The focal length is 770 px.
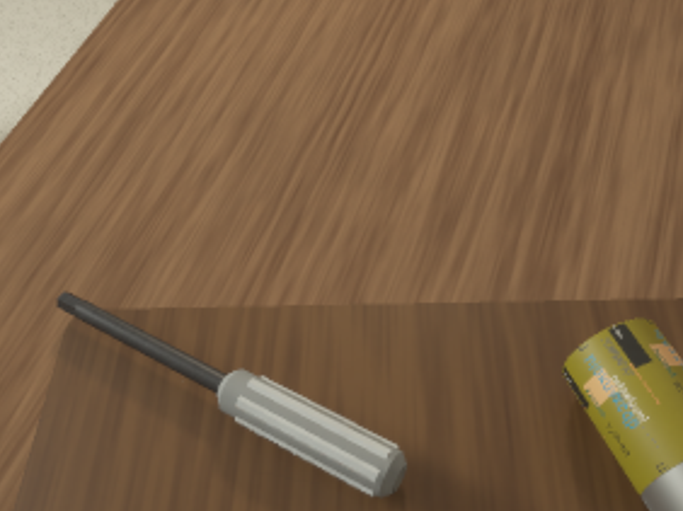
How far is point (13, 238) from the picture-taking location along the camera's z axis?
0.329 m

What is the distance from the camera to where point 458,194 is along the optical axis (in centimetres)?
32.2

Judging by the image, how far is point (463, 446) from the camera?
0.256 meters

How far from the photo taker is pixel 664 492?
21.8 centimetres

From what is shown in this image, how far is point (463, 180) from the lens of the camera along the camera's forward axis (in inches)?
12.87

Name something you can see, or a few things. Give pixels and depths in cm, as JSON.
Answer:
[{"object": "battery", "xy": [669, 434], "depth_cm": 22.0}, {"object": "screwdriver", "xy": [270, 410], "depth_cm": 25.1}]
